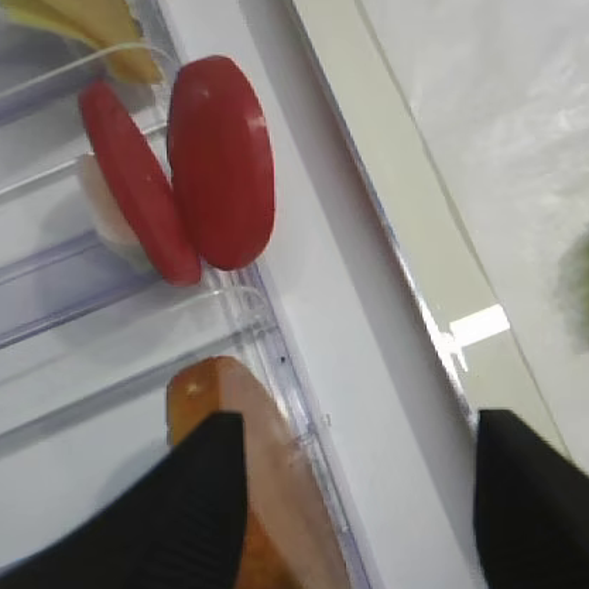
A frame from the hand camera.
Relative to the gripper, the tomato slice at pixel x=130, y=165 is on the left.
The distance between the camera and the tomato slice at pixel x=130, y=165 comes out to 24.1 cm.
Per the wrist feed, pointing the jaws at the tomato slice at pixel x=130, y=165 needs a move up.
